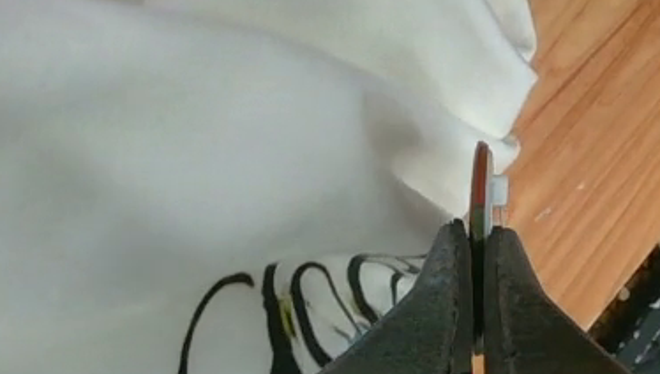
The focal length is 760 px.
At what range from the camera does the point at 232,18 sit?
0.557 ft

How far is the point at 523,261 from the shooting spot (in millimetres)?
123

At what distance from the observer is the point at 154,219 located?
178 millimetres

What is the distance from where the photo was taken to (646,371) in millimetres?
264

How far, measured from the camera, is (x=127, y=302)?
18.9 centimetres

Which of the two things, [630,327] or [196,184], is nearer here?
[196,184]

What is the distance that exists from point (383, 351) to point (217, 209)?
96mm

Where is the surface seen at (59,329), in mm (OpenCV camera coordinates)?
(-60, 32, 191)

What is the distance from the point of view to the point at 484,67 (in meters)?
0.181

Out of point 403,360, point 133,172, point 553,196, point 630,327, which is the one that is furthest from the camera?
point 630,327

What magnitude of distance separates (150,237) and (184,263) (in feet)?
0.033

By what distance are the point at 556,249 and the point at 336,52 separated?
113 mm

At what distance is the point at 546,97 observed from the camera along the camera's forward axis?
0.234 metres

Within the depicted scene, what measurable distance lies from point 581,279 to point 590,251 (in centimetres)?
1.0

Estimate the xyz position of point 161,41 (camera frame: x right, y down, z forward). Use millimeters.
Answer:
(-33, -30, 163)

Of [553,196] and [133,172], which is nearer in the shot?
[133,172]

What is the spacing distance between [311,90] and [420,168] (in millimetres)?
31

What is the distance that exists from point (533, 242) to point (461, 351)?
16.2 cm

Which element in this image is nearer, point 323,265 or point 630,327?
point 323,265

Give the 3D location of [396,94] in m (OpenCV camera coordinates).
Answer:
(0.015, -0.021, 0.174)

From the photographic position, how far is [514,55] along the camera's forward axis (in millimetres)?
182

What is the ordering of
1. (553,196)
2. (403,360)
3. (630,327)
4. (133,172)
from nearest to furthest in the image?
(403,360), (133,172), (553,196), (630,327)

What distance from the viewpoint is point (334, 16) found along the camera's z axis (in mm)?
172
